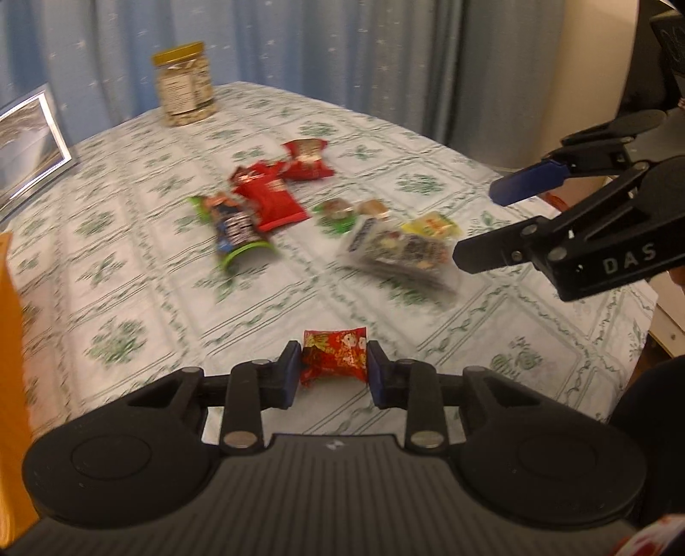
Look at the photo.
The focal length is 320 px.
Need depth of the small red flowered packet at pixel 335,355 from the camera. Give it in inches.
I'd say 5.7 inches.
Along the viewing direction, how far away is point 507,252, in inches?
5.0 inches or so.
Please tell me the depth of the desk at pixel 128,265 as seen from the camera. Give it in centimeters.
23.3 centimeters from the camera.
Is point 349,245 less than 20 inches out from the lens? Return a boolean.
True
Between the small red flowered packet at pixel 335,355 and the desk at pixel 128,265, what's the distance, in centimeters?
Roughly 20.2 centimeters in a straight line.
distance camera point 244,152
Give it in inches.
Close to 14.2 inches.
